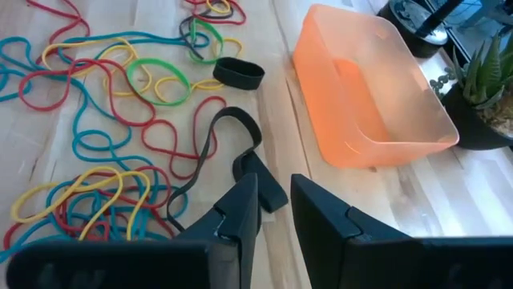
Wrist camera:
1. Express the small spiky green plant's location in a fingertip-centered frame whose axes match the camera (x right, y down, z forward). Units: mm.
(253, -94, 186)
